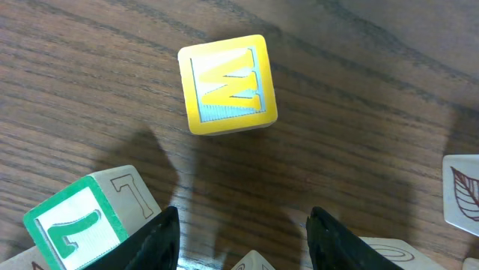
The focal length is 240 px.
**What's the z-distance of the cube seen at 459,164 from the camera? A rough figure will do.**
98 mm from the camera.

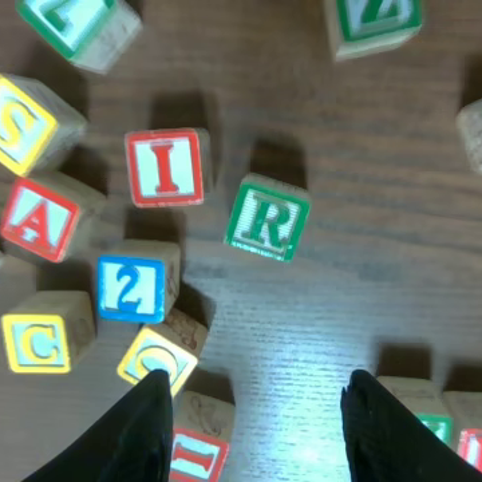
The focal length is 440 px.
**What's the z-distance of the red-framed cube seen at 165,153 from the camera? A rough figure will do.**
174 mm from the camera.

